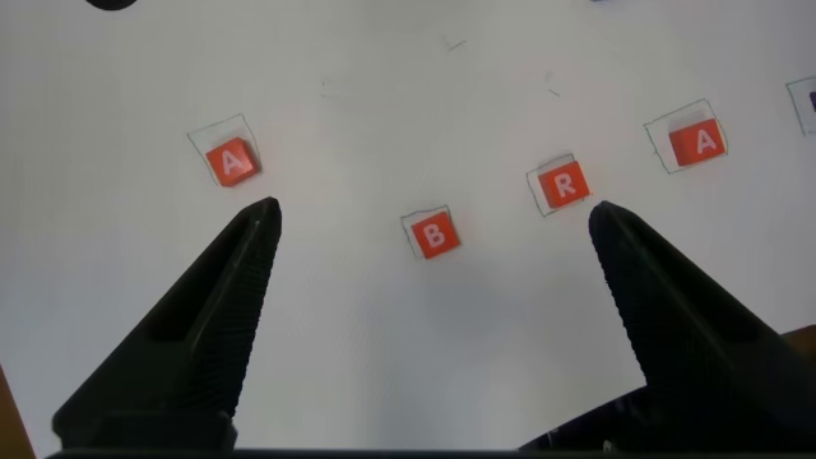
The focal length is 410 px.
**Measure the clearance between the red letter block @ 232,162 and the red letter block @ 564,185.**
22.8 cm

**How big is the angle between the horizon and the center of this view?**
88 deg

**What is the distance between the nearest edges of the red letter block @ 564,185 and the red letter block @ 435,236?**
8.0 cm

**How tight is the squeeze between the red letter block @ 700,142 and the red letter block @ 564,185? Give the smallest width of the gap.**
8.1 cm

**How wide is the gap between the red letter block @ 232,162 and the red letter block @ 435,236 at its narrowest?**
13.1 cm

